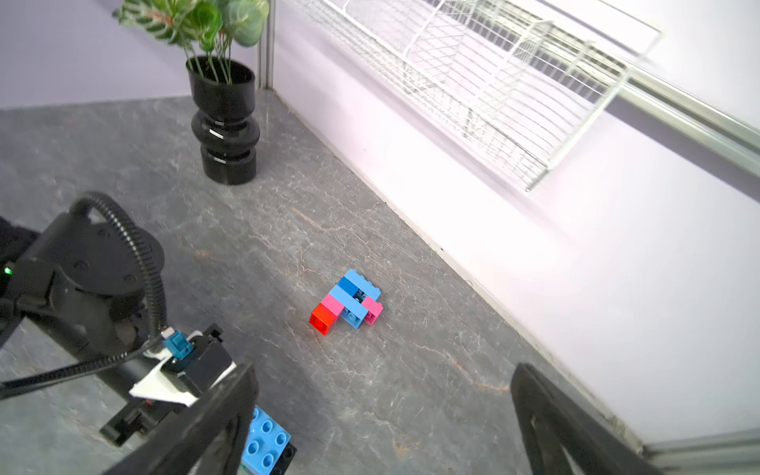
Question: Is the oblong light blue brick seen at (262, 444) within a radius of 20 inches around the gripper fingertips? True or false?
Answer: true

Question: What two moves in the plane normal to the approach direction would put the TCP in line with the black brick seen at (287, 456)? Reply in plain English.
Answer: Depth aside, aligning with the black brick seen at (287, 456) needs a move of 3 inches to the left and 7 inches down.

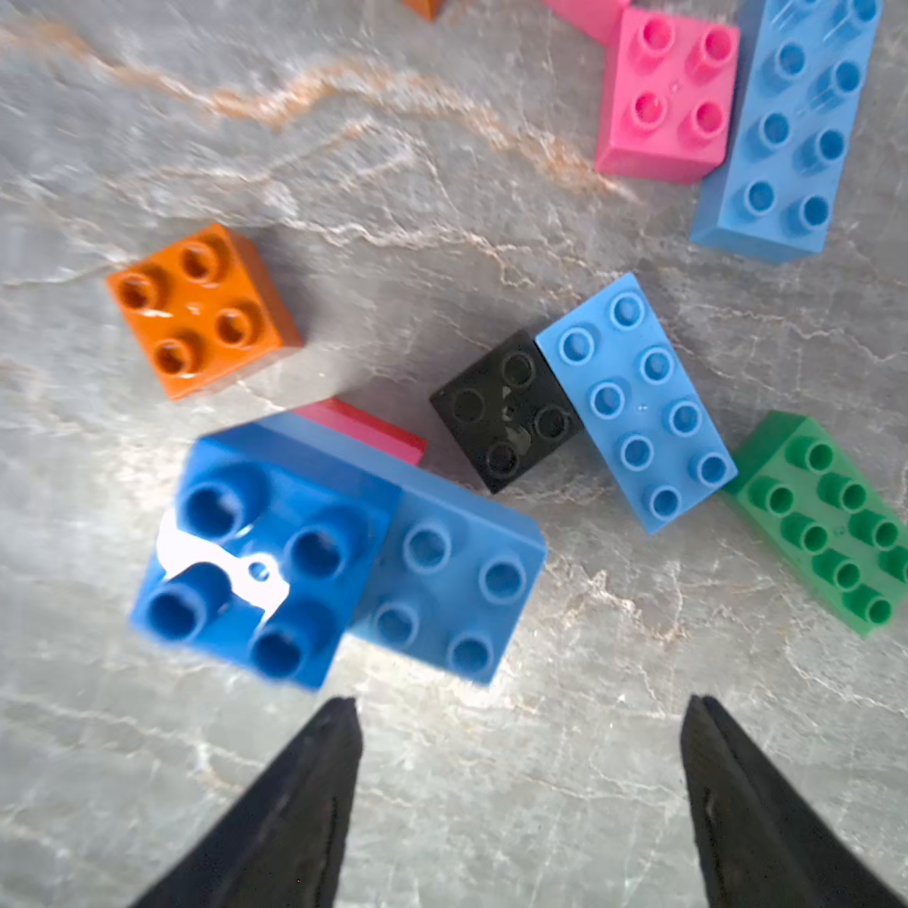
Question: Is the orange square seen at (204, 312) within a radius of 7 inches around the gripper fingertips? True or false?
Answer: true

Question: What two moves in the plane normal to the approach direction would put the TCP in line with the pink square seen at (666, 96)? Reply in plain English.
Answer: Depth aside, aligning with the pink square seen at (666, 96) needs a move of 1 inch to the right and 4 inches up.

